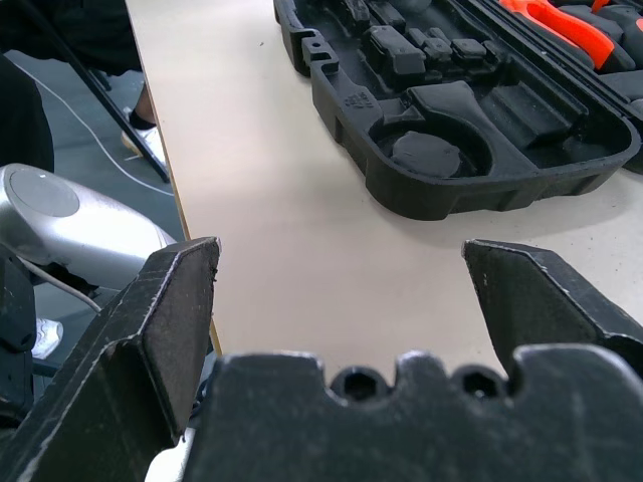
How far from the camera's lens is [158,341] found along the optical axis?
62 millimetres

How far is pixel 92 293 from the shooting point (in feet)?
1.25

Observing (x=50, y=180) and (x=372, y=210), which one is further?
(x=50, y=180)

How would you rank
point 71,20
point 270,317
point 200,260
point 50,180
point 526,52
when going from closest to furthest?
point 200,260, point 270,317, point 526,52, point 50,180, point 71,20

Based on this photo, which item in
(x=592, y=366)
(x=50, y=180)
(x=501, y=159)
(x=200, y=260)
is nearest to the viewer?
(x=592, y=366)

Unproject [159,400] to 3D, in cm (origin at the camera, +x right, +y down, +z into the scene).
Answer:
(-2.5, 2.6, 6.2)

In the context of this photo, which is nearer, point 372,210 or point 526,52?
point 372,210

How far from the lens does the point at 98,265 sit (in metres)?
0.36

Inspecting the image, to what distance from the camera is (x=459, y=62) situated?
0.25 m

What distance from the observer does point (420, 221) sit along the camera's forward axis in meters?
0.18

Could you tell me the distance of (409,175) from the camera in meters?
0.16

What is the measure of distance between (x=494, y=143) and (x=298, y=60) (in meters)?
0.13

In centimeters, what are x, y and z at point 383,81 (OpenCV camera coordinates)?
(3.9, -9.5, 24.3)

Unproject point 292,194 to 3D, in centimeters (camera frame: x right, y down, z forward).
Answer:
(-1.3, -2.0, 18.7)

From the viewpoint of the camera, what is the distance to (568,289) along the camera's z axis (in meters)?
0.07

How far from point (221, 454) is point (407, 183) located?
138 millimetres

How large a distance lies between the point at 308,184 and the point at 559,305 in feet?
0.45

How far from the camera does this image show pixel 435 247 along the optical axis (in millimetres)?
170

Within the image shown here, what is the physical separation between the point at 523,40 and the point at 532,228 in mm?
137

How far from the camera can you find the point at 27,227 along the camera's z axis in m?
0.31

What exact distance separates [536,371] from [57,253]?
374 mm

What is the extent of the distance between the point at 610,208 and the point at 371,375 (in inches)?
7.71

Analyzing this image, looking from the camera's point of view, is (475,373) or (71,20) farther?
(71,20)
